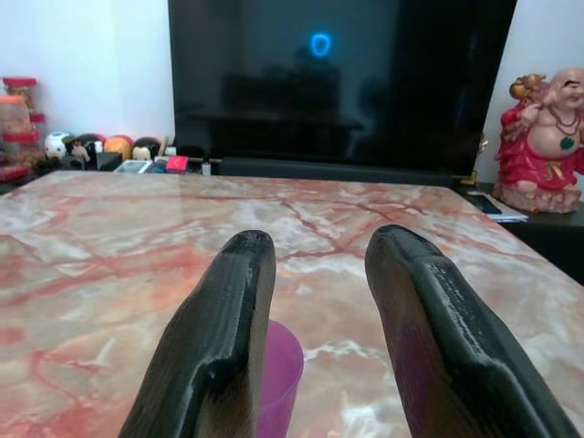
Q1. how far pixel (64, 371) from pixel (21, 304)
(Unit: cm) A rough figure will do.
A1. 12

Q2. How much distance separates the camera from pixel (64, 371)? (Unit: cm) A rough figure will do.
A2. 29

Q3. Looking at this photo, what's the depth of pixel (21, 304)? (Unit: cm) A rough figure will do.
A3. 37

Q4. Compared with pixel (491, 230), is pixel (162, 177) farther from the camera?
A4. Yes

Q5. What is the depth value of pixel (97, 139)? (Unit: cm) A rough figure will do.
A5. 135

